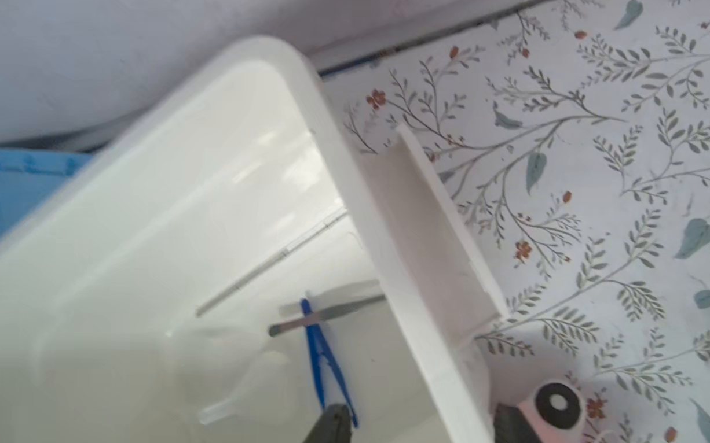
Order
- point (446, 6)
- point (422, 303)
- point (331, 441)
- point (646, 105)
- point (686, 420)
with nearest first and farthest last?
point (331, 441) → point (422, 303) → point (686, 420) → point (646, 105) → point (446, 6)

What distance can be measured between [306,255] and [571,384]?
0.239 meters

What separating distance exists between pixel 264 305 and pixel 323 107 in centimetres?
25.2

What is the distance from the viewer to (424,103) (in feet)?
1.102

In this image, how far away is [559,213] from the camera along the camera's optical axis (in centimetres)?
27.6

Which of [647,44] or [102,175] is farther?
[647,44]

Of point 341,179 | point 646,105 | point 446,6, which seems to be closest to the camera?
point 341,179

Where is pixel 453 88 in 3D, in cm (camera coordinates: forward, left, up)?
(32.6, -8.7, 10.9)

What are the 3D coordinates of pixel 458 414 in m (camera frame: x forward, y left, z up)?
(0.131, -0.036, -0.062)

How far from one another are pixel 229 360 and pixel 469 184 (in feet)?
0.889

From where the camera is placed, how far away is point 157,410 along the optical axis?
0.400 m

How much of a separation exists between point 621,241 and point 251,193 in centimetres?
27.3

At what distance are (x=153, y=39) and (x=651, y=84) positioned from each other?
44.0cm

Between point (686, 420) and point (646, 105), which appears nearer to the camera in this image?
point (686, 420)

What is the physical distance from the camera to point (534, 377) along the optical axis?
273 millimetres

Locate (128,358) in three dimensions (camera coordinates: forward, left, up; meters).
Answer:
(0.400, 0.200, -0.116)

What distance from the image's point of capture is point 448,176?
0.319 metres

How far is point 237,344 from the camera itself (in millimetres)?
393

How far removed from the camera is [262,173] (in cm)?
28.4

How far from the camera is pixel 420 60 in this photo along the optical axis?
34.3 cm

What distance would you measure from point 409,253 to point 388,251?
0.012 m

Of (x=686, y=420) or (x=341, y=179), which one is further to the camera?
(x=686, y=420)

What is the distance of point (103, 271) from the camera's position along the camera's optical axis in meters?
0.322
